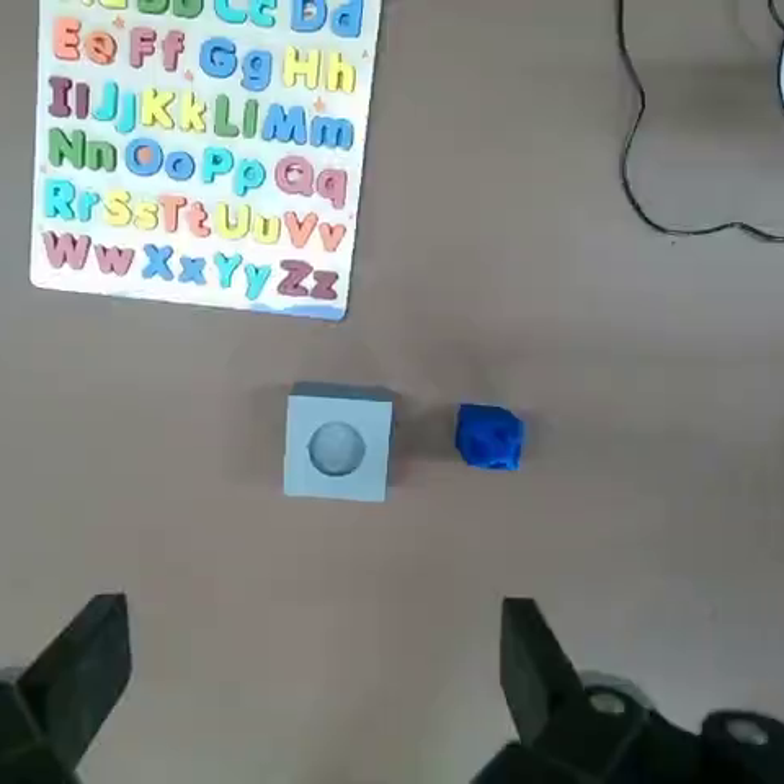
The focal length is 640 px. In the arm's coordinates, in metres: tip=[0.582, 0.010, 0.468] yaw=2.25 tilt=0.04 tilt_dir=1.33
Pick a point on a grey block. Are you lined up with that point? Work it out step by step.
Grey block: at (338, 441)
Going straight down, the gripper lands at: (340, 377)
Offset right in the picture: about -0.002 m
Offset up in the picture: about -0.050 m
Picture right, in the arm's axes = (cos(yaw), sin(yaw)) = (cos(2.25), sin(2.25)) = (-0.628, 0.778)
Picture up, in the arm's axes = (-sin(yaw), cos(yaw)) = (-0.778, -0.628)
Move = offset right * picture right + offset up * picture up = -0.002 * (-0.628, 0.778) + (-0.050) * (-0.778, -0.628) = (0.040, 0.030) m
Target = tip + move = (0.582, 0.010) + (0.040, 0.030) = (0.622, 0.040) m
Length of the move = sqrt(0.040^2 + 0.030^2) = 0.050 m
Lined up (within 0.02 m)? 0.050 >= 0.02, so no
